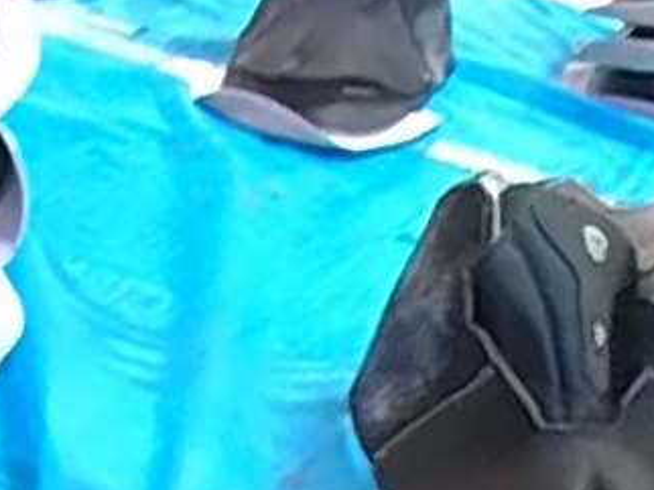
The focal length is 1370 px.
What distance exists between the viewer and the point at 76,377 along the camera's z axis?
2.430 ft

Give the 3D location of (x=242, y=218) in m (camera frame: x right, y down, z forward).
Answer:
(-0.059, -0.018, 0.949)

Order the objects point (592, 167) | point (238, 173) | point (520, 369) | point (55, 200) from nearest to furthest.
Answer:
point (520, 369), point (55, 200), point (238, 173), point (592, 167)

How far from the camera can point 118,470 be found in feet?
2.168

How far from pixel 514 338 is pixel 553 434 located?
47 millimetres

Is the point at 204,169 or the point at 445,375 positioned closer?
the point at 445,375

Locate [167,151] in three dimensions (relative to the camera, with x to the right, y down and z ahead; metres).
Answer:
(-0.122, -0.072, 1.043)

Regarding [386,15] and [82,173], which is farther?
[386,15]

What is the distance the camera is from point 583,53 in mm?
1286

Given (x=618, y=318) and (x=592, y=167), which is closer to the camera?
(x=618, y=318)

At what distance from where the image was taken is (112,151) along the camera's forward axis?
1.007 meters

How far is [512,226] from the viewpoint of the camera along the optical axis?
67.2 centimetres

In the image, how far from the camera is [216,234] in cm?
92.2

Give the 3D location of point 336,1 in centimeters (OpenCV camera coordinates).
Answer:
(0.8, -20.9, 117.8)

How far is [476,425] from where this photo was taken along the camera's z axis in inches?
25.83

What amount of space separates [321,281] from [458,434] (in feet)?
0.806

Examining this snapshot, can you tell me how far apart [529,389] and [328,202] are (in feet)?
1.196

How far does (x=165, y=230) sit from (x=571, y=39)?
53.7 centimetres

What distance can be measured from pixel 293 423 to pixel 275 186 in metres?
0.288

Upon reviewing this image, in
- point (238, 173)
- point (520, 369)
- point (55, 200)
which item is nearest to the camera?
point (520, 369)

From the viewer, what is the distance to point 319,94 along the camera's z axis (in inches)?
44.85

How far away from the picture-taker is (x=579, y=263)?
679mm

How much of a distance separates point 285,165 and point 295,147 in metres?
0.051
